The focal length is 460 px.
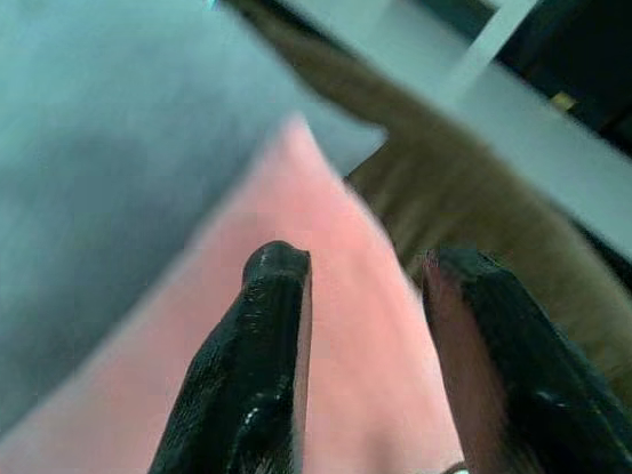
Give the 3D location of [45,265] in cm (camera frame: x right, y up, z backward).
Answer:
(-14.9, -1.6, -26.0)

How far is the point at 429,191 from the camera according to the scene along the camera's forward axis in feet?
1.518

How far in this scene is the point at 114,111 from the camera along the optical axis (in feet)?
0.835

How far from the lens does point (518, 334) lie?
65 millimetres

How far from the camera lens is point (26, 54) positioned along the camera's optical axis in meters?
0.249

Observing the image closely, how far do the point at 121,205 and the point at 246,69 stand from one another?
4.28 inches

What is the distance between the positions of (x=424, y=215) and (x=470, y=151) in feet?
0.312

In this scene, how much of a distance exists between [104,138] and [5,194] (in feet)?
0.196

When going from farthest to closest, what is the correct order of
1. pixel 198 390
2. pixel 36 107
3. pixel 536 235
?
1. pixel 536 235
2. pixel 36 107
3. pixel 198 390

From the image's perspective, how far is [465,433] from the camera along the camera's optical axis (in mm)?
76

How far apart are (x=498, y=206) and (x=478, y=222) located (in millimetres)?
32

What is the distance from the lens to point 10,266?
0.841 feet

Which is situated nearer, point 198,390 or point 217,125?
point 198,390

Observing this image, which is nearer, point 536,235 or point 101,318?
point 101,318

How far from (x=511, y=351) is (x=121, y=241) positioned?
0.809 ft

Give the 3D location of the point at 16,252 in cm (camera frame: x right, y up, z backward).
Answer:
(-16.3, -0.9, -25.6)

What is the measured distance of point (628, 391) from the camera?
0.410 m

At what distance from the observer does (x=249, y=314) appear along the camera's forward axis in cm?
7.0

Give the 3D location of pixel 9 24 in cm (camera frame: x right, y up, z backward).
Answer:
(-16.4, 11.4, -25.0)

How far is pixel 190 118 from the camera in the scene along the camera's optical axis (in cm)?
26.5

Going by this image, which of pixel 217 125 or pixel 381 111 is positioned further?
pixel 381 111

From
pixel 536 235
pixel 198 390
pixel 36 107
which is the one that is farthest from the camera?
pixel 536 235
